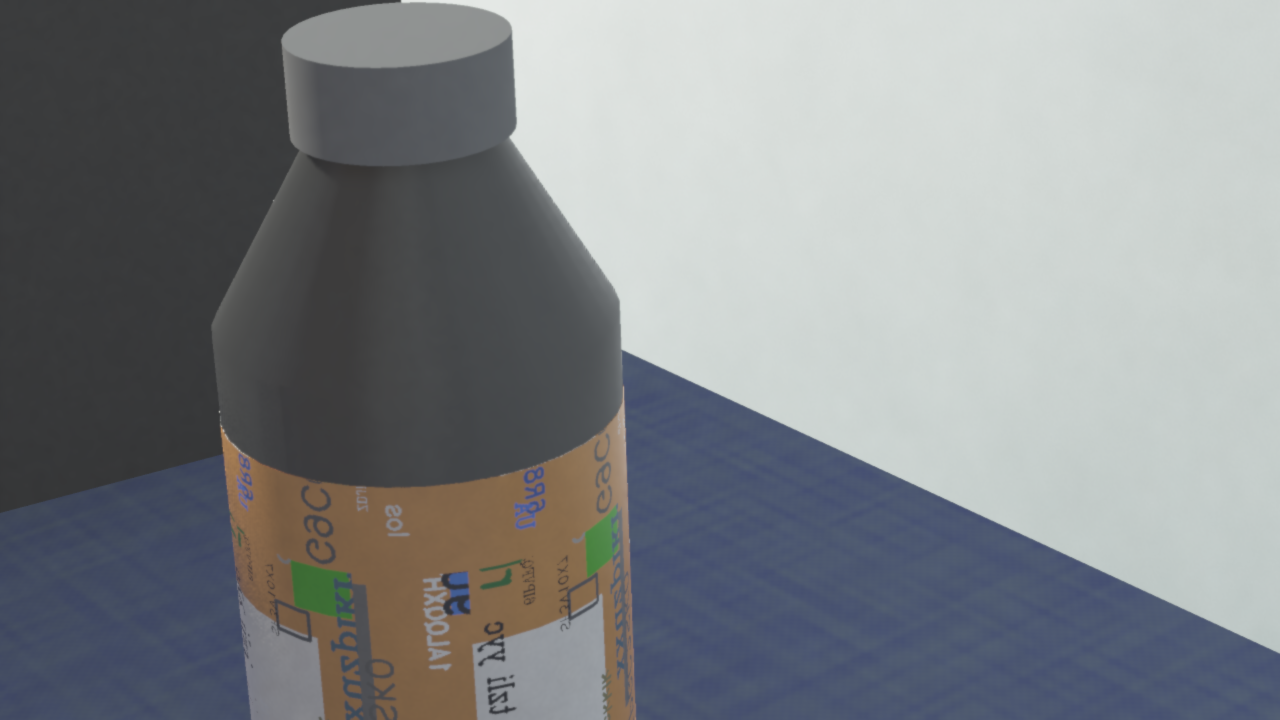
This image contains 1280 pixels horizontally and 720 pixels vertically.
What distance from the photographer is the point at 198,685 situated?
44.1cm

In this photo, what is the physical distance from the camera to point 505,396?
13.09 inches

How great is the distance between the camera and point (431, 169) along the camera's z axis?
1.092 feet

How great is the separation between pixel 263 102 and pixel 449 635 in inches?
7.42

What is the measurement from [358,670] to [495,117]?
0.08 m

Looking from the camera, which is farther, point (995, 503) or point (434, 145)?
point (995, 503)

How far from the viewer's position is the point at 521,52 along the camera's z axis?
0.92 meters

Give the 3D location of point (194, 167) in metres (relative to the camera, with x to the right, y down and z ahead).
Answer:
(-0.086, -0.037, 0.501)

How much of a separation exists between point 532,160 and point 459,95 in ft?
2.00

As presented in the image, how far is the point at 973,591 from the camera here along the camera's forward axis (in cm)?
46.3

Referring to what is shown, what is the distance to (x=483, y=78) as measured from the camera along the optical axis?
1.087 ft

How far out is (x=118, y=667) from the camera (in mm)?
447

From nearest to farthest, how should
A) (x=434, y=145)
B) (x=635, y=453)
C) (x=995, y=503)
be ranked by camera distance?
(x=434, y=145) < (x=635, y=453) < (x=995, y=503)

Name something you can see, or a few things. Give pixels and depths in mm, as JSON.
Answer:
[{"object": "bottle", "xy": [422, 399], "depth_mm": 329}]

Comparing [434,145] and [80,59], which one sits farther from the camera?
[80,59]

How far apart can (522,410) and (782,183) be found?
502 mm

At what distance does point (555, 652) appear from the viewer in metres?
0.35

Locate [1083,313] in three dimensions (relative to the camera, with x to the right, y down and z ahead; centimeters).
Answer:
(12.6, -1.3, 74.0)
